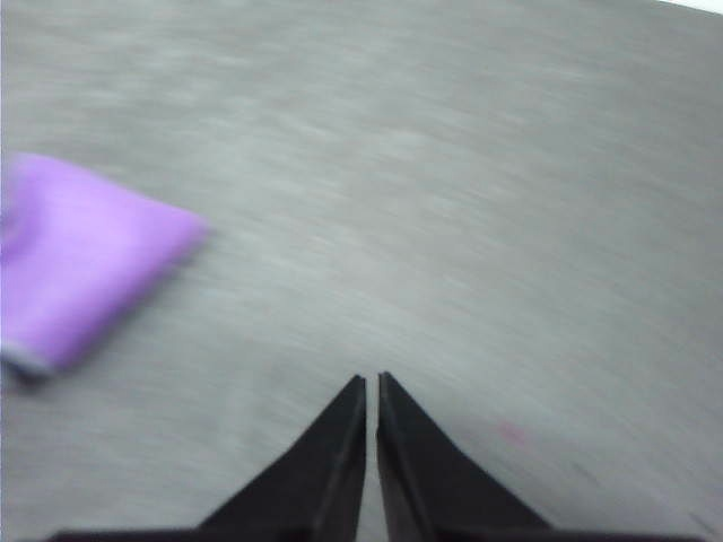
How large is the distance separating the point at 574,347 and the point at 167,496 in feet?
0.717

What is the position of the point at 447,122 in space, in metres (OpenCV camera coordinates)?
(0.062, -0.119, 0.412)

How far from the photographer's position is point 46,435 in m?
0.247

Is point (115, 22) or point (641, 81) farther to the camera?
point (115, 22)

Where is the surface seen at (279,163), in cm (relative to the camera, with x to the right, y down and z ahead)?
(-6.8, -7.9, 37.7)

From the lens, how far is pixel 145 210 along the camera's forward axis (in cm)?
30.5

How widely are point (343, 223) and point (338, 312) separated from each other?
2.83 inches

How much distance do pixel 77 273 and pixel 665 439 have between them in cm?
31.3

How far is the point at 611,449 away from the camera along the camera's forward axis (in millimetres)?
248

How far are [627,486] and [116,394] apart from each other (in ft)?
0.824

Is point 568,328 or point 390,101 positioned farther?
point 390,101

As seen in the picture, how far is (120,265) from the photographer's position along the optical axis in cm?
28.0

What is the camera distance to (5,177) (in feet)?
1.192

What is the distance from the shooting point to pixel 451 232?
0.336 meters

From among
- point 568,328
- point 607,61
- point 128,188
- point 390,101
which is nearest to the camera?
point 568,328

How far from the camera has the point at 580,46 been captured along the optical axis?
0.490m

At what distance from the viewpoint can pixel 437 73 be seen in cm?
45.6

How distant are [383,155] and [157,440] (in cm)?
24.5

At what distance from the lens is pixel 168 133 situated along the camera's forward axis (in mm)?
396

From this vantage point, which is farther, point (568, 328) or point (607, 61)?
point (607, 61)

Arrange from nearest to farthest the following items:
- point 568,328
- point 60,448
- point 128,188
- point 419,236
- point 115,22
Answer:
point 60,448, point 568,328, point 419,236, point 128,188, point 115,22

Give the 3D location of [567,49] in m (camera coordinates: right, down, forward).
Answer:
(0.186, -0.210, 0.488)

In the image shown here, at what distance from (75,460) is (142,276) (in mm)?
99
